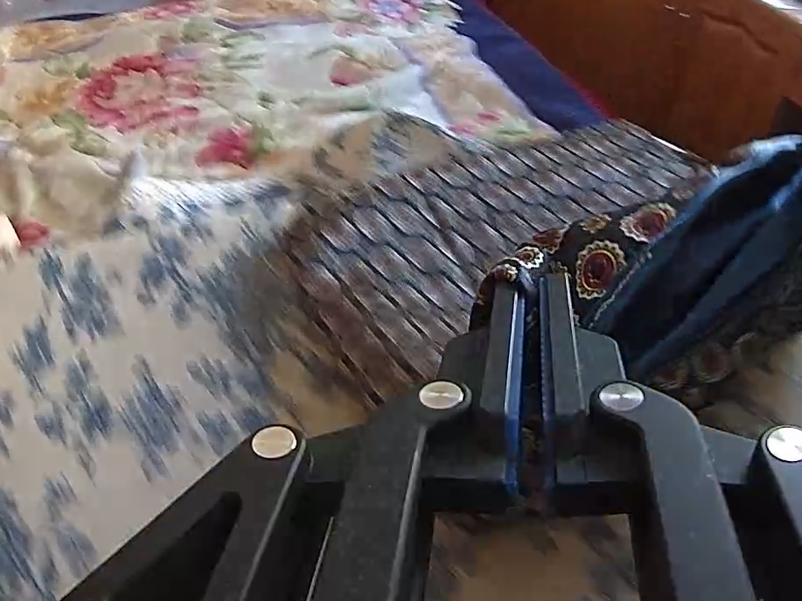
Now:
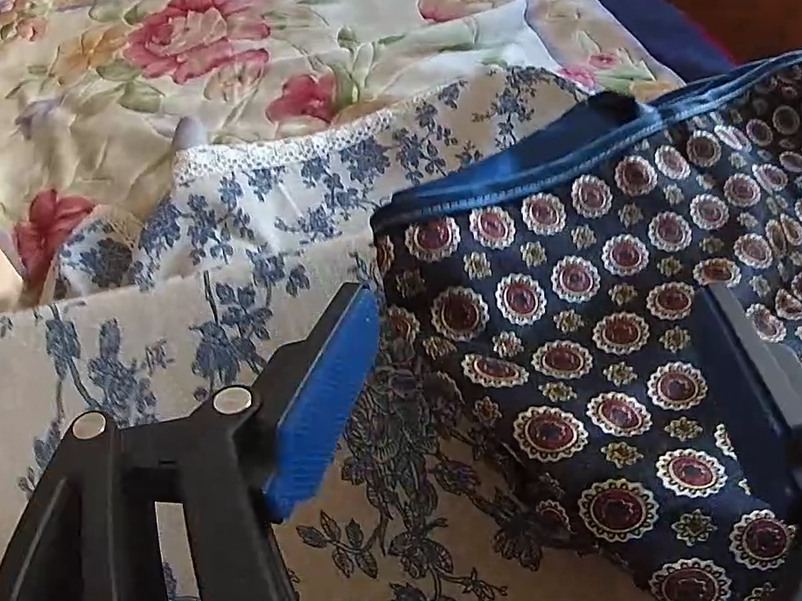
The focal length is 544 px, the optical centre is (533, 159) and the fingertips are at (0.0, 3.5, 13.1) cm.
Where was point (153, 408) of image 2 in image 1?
[111, 307]
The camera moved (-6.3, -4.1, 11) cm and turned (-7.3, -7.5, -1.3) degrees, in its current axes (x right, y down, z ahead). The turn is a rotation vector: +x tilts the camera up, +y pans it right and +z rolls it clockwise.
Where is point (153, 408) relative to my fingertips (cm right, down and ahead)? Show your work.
Same point in image 1: (111, 307)
Lens distortion: too large to triangulate
Depth ≈ 13.5 cm
Right of the camera ≈ -12.8 cm
Down from the camera ≈ 8.4 cm
From the fingertips = (right, down, depth) − fingertips = (-12.8, 8.4, 13.5) − (0.0, 3.5, 13.1) = (-12.8, 4.9, 0.4) cm
Between the fingers? no
